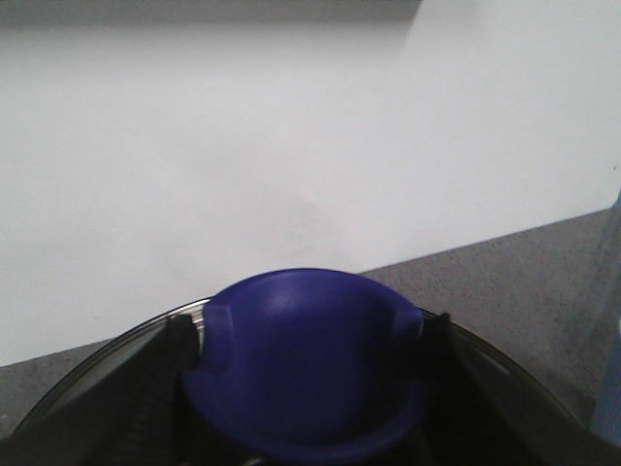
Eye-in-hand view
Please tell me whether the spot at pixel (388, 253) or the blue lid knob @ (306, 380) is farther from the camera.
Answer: spot at pixel (388, 253)
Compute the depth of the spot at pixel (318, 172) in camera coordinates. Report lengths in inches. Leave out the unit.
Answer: 17.1
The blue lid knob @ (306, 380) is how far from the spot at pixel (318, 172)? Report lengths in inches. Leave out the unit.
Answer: 13.0
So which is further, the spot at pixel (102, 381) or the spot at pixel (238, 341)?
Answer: spot at pixel (238, 341)
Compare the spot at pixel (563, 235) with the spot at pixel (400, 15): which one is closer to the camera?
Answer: spot at pixel (400, 15)
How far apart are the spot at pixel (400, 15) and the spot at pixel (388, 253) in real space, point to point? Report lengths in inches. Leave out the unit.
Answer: 9.7
